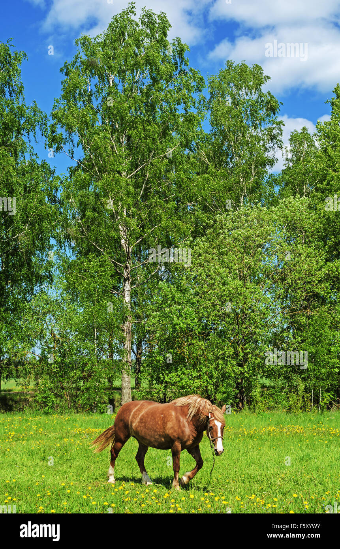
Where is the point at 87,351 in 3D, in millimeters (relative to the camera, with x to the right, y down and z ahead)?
(-4215, 3923, 22203)

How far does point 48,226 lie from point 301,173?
2124 cm

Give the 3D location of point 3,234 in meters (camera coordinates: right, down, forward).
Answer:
(-9.43, -2.29, 24.61)

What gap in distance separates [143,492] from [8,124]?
2395 centimetres

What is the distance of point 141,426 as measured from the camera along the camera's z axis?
863 cm

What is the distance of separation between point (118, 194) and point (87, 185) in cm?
252

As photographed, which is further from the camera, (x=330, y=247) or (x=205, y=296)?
(x=330, y=247)

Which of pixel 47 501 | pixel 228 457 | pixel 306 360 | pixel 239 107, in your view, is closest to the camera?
pixel 47 501

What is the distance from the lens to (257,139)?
3569 centimetres

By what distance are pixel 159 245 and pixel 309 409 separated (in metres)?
12.5

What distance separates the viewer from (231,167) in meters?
35.8

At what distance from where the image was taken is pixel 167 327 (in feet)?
74.4

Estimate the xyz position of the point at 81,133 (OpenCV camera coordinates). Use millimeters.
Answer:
(-5451, -8662, 26672)

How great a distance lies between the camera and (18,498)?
25.1 ft

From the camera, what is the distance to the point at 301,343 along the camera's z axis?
74.7 feet

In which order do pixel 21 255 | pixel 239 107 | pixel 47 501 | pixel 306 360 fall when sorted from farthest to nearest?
pixel 239 107 → pixel 21 255 → pixel 306 360 → pixel 47 501

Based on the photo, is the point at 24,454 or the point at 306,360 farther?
the point at 306,360

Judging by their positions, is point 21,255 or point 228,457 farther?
point 21,255

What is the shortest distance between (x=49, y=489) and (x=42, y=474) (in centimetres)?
169

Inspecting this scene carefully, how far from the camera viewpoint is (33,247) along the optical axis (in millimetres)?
25422

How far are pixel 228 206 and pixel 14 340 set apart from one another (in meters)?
18.3
